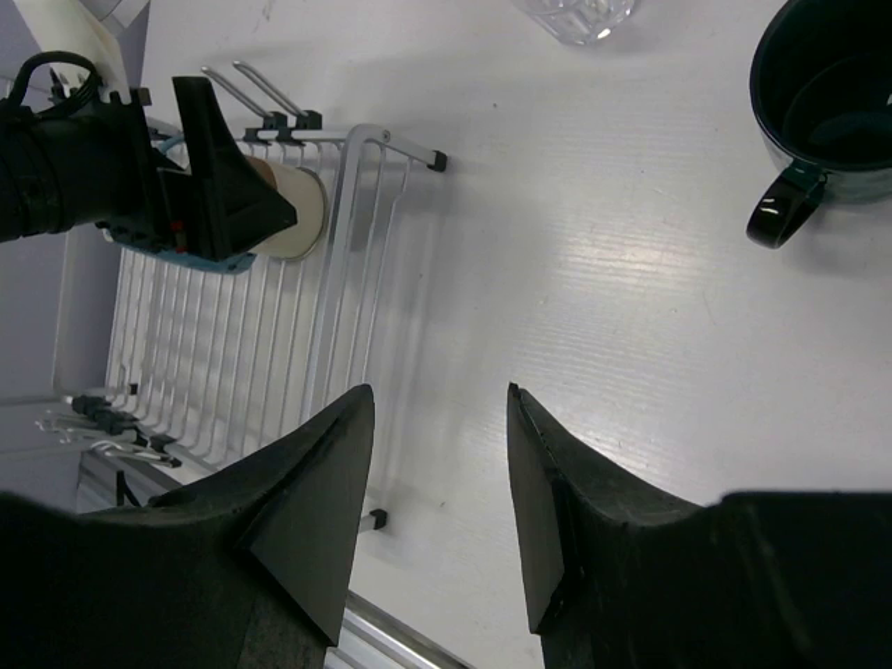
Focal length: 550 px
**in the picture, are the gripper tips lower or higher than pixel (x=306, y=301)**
lower

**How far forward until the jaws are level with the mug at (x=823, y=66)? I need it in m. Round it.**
0.21

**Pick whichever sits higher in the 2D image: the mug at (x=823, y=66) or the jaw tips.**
the mug at (x=823, y=66)

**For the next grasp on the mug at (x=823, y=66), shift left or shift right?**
right

